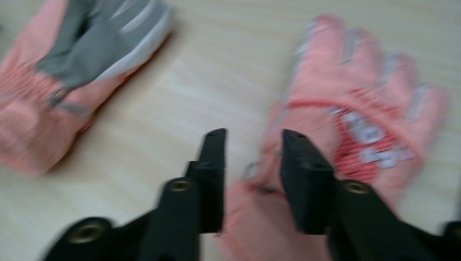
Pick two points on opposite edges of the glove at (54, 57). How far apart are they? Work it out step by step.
Real size ≈ 9.2 cm
Endpoints: (23, 30), (103, 100)
Apparent size = √((103 − 23)² + (100 − 30)²) = 106 px
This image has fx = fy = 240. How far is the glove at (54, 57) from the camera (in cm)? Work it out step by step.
Distance = focal length × real size / apparent size = 240 × 9.2 / 106 = 20.8 cm
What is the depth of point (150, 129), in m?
0.20
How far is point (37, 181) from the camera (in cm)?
19.0
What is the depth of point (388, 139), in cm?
13.6
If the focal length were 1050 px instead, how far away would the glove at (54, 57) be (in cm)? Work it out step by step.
Distance = focal length × real size / apparent size = 1050 × 9.2 / 106 = 91.1 cm
